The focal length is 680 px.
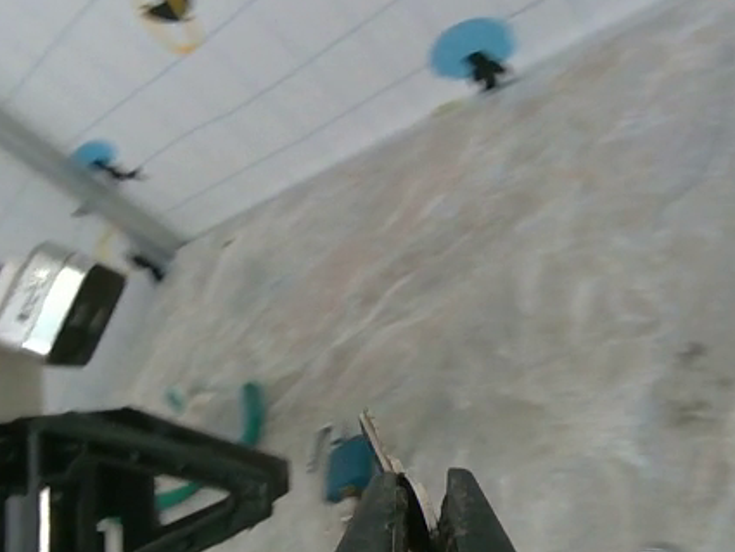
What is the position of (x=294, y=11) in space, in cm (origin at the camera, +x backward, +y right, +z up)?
(-65.8, -7.0, 25.8)

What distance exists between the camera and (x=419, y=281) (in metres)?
0.534

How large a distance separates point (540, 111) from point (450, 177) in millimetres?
94

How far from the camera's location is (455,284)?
0.499 meters

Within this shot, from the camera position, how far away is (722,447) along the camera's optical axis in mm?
298

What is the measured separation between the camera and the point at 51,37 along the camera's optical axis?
76.7 centimetres

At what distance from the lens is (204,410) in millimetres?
612

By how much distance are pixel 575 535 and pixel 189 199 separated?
0.753m

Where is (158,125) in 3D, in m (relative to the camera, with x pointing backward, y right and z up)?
(-0.843, -0.256, 0.185)

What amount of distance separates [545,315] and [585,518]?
13.2 centimetres

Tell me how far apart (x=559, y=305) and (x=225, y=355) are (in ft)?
1.255

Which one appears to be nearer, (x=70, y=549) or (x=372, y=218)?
(x=70, y=549)

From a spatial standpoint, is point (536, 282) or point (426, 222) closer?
point (536, 282)

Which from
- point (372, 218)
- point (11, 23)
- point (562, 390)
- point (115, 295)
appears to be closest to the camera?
point (115, 295)

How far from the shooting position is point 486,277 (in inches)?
18.86

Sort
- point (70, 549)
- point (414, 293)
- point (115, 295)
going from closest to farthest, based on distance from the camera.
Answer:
point (70, 549) → point (115, 295) → point (414, 293)

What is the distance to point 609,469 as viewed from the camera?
331mm

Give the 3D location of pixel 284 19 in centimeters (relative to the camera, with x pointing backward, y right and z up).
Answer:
(-66.9, -8.2, 25.3)

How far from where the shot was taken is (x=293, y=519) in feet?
1.564

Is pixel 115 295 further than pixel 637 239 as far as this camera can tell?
No

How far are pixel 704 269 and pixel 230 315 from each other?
50.5cm

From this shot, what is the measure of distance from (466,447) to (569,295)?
11.3 centimetres

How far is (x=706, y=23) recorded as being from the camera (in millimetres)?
469
